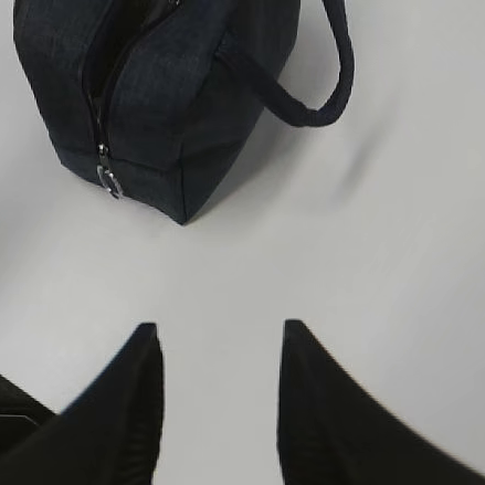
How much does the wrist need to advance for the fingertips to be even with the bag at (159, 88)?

That'd be 22.2 centimeters.

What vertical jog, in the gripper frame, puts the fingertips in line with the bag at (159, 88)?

It's 2.6 centimeters up in the gripper's frame.

